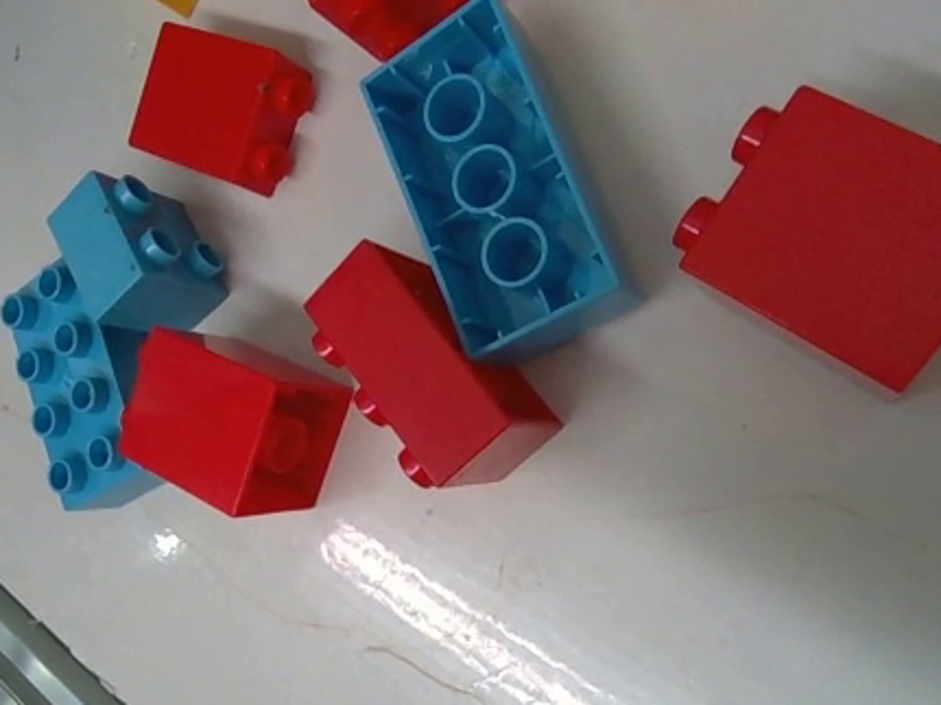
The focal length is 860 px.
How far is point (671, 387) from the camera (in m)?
0.169
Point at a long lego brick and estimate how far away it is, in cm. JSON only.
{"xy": [470, 420], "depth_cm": 15.7}
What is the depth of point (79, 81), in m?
0.249
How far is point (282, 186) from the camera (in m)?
0.214
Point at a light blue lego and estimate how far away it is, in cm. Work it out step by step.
Position in the image: (505, 212)
Opposite edges: (428, 33), (558, 342)
Span in pixels = √((558 - 428)² + (342 - 33)²) = 335 px
True span ≈ 6.6 cm
Depth = focal length · true span / span in pixels = 860 · 6.6 / 335 = 16.9 cm
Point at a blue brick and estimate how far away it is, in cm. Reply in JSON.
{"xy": [145, 271], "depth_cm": 19.7}
